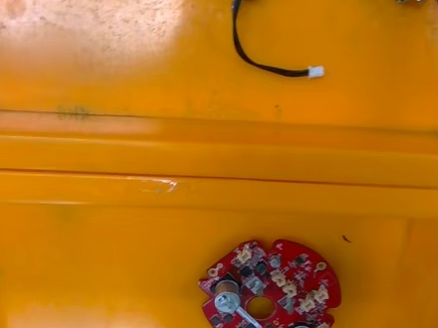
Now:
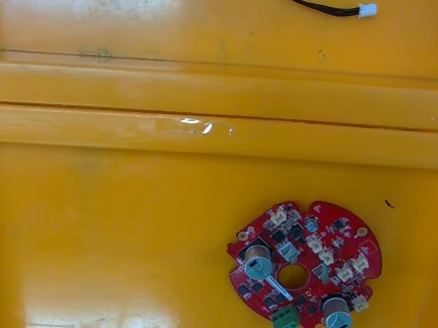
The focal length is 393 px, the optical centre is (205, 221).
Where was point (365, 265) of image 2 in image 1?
[326, 297]
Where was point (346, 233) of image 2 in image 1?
[307, 267]
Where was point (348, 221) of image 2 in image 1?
[308, 256]
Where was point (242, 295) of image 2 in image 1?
[215, 325]
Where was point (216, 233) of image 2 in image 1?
[188, 269]
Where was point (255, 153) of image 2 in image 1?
[214, 207]
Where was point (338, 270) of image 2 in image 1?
[302, 301]
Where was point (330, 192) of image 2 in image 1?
[292, 230]
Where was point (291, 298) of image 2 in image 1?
[260, 327]
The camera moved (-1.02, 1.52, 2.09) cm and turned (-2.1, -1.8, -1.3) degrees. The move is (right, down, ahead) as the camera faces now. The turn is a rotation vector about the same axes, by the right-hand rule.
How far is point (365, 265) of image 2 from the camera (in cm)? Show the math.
In image 1: (326, 297)
Lens distortion: small
With the camera's turn undone = (326, 297) rotated by (2.1, 1.8, 1.3) degrees = (337, 286)
Disparity in x = 337 − 365 = -28 px
Pixels from centre = 337 − 205 = 132 px
Depth = (focal length × move right − pixels from centre × move ahead) / disparity = (393 × (-1.02) − 132 × 2.09) / (-28) = (-400.86 − 275.88) / (-28) = -676.74 / (-28) = 24.2 cm
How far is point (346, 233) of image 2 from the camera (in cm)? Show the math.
In image 1: (307, 267)
Lens distortion: small
With the camera's turn undone = (307, 267) rotated by (2.1, 1.8, 1.3) degrees = (319, 255)
Disparity in x = 319 − 346 = -27 px
Pixels from centre = 319 − 205 = 114 px
Depth = (focal length × move right − pixels from centre × move ahead) / disparity = (393 × (-1.02) − 114 × 2.09) / (-27) = (-400.86 − 238.26) / (-27) = -639.12 / (-27) = 23.7 cm
